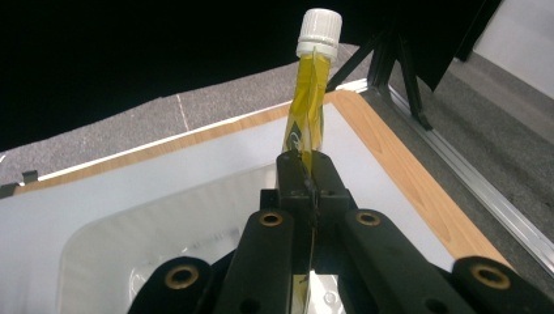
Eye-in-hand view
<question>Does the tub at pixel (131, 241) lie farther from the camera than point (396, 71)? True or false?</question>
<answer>False</answer>
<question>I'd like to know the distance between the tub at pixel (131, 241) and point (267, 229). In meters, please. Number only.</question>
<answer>0.261</answer>
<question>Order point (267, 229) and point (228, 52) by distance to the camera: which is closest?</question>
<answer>point (267, 229)</answer>
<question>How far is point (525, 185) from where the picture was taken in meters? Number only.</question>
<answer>1.086</answer>
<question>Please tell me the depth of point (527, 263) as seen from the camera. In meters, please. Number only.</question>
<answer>0.913</answer>
